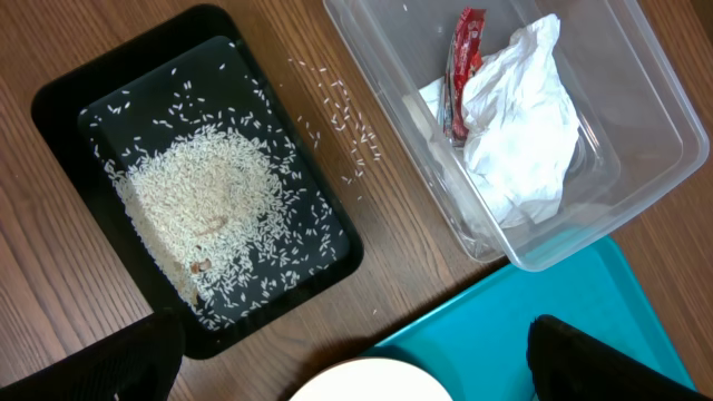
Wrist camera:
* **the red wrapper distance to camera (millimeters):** 341
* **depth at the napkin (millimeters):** 327
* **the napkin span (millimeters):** 164
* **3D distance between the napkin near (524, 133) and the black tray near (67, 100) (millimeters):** 410
